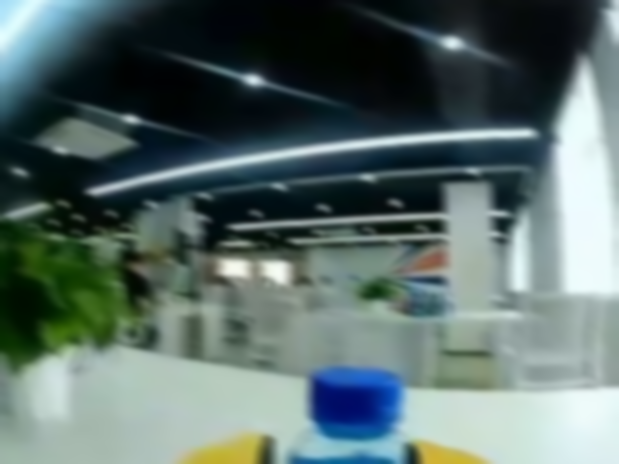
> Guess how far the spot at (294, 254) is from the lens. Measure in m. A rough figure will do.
Around 5.1 meters
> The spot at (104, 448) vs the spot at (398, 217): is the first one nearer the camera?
Yes
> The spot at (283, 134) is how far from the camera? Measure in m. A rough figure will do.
Around 4.0 meters
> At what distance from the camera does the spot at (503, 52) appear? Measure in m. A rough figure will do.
Around 2.6 meters
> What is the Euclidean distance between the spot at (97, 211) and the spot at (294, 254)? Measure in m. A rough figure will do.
Around 2.9 meters
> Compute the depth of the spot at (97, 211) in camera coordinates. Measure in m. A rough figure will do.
Around 4.9 meters
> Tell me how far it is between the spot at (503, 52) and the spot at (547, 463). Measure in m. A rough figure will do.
Around 3.1 meters
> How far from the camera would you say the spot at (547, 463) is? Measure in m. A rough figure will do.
Around 0.4 meters
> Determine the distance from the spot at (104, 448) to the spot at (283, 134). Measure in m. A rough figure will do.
Around 3.8 meters
